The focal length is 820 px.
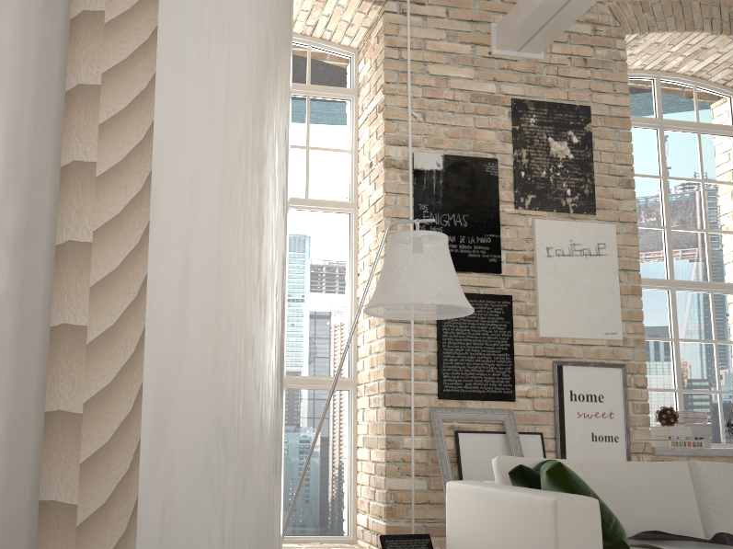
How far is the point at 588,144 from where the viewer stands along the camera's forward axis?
19.0 feet

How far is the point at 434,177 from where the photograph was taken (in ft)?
17.7

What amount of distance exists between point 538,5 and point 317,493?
3.44 metres

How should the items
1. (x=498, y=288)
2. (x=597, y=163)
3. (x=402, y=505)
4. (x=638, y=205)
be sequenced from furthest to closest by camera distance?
(x=638, y=205)
(x=597, y=163)
(x=498, y=288)
(x=402, y=505)

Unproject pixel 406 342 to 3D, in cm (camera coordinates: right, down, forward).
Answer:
(25, 42, 517)

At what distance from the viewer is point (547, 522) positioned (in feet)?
9.92

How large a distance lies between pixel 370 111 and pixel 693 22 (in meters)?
2.49

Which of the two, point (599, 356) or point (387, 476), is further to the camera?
point (599, 356)

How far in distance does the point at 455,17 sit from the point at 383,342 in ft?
7.56

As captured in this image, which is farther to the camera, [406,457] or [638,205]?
[638,205]

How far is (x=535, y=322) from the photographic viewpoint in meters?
5.43

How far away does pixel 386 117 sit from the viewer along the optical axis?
213 inches

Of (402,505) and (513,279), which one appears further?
(513,279)

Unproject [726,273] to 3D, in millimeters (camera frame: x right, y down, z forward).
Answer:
(2800, -7, 6730)

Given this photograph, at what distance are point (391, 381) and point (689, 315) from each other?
2766mm

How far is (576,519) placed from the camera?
2984 mm

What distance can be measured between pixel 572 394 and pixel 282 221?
17.8ft

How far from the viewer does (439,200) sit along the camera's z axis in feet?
17.7

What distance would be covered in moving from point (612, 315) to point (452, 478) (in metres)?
1.60

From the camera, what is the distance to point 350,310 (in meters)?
5.81

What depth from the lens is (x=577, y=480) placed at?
325 centimetres

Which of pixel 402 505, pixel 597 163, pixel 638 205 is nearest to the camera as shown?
pixel 402 505

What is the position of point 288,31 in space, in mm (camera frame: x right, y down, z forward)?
(-20, -63, 213)
